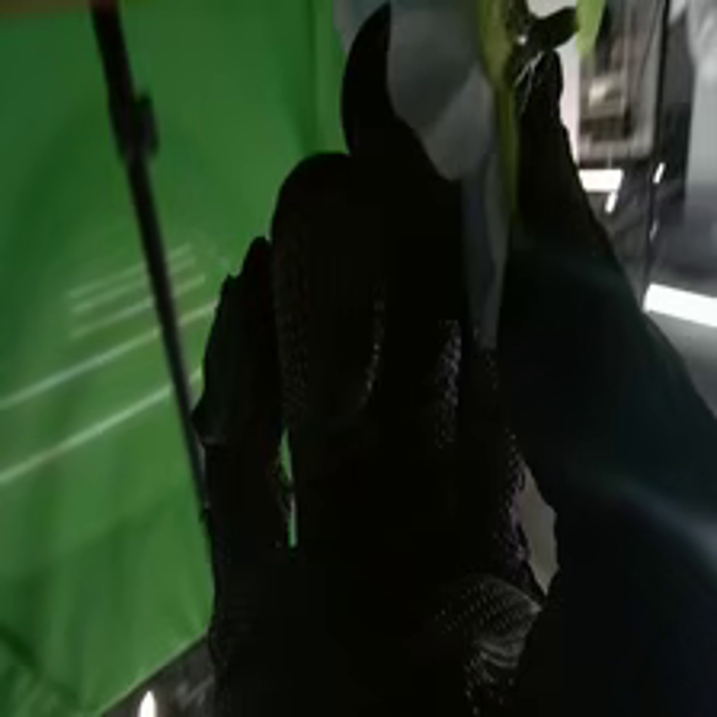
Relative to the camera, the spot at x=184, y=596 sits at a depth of 125 cm.
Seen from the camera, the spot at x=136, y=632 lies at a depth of 117 cm.
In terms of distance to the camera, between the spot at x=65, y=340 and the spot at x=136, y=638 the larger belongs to the spot at x=136, y=638.
